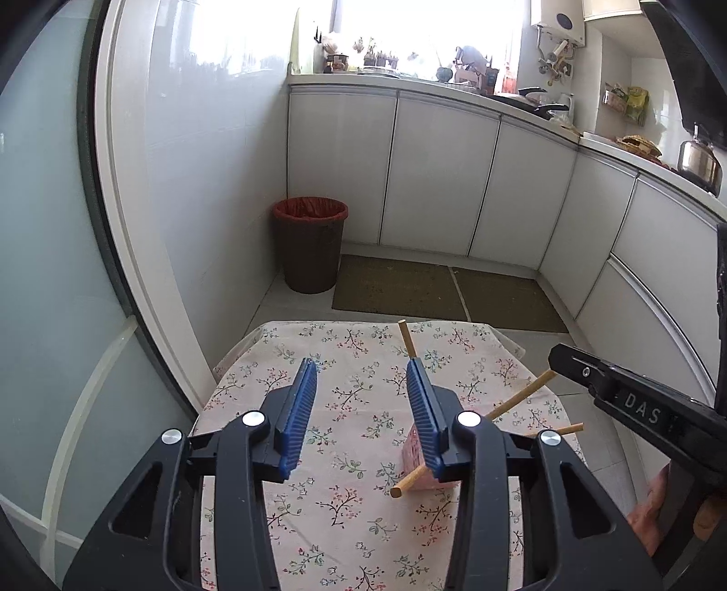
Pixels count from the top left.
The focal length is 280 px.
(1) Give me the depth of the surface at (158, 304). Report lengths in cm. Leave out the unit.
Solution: 26.3
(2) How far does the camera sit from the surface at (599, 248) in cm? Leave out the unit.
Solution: 75.9
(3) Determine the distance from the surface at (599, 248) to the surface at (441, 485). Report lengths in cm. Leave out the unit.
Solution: 100.4
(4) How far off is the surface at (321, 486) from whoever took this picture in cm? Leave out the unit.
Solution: 28.9
